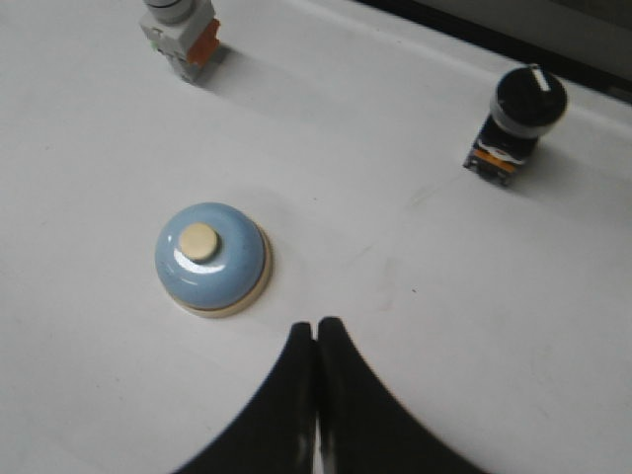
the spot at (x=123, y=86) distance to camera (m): 0.334
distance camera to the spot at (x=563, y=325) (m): 0.271
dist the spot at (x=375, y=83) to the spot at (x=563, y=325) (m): 0.188
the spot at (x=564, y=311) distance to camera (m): 0.273
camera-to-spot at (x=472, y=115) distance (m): 0.318
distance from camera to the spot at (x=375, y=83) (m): 0.329
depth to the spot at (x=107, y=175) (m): 0.311
